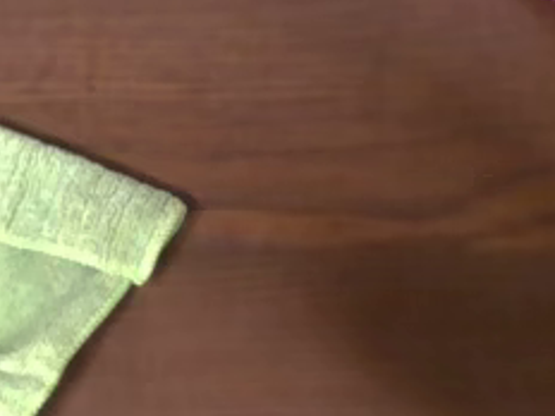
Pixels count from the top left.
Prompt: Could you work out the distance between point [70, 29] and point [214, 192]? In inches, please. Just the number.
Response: 4.5

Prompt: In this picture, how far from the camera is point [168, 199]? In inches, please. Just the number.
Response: 12.8

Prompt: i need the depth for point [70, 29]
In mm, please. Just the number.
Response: 385

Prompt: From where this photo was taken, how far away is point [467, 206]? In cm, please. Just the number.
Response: 35.5

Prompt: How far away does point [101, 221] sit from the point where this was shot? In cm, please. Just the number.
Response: 31.4

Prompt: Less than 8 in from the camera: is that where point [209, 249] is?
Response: No.

